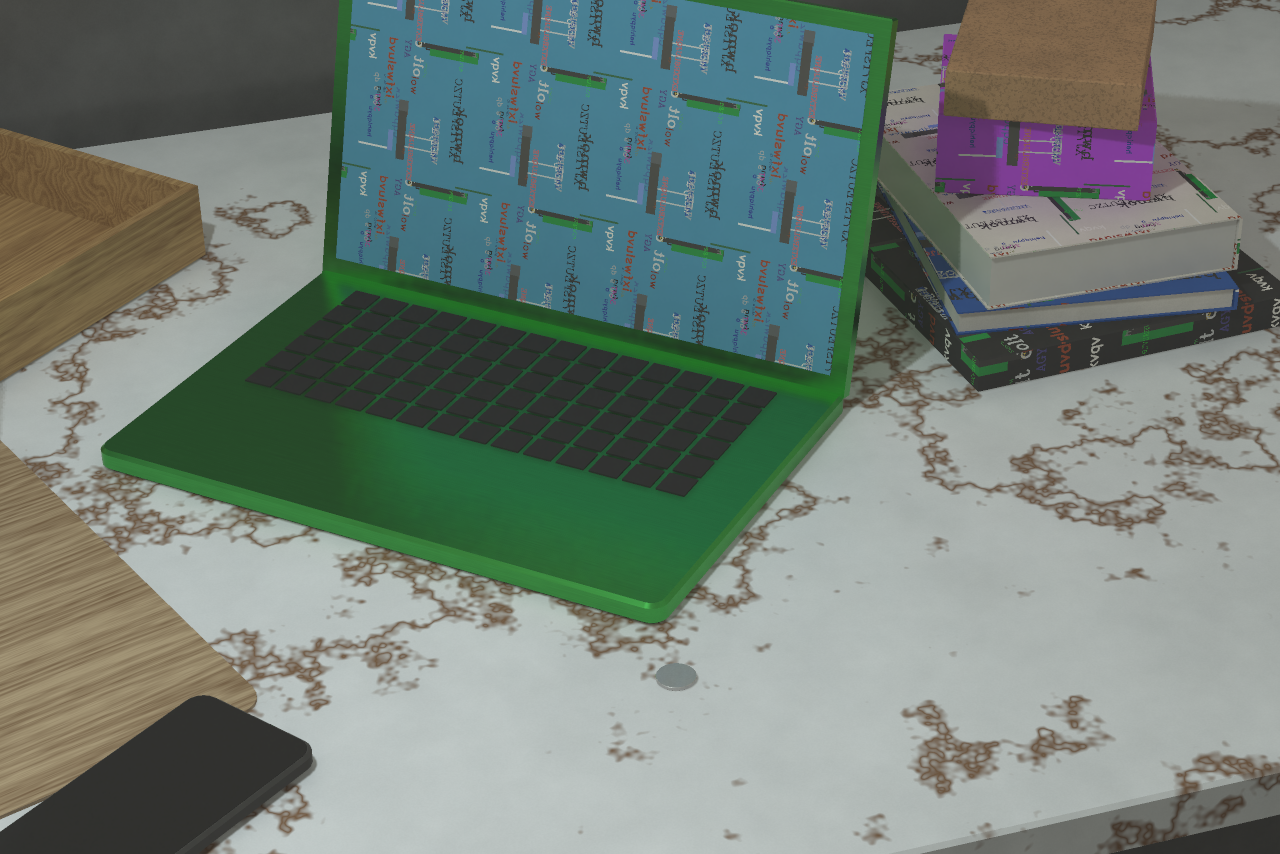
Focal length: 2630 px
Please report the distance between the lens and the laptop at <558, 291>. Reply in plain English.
From the lens, the laptop at <558, 291> is about 1.45 meters away.
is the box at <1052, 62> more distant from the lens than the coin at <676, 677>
yes
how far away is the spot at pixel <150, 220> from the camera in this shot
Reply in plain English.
Looking through the camera, the spot at pixel <150, 220> is about 1.51 meters away.
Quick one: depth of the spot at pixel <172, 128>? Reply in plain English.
The distance from the camera to the spot at pixel <172, 128> comes out to 1.74 meters.
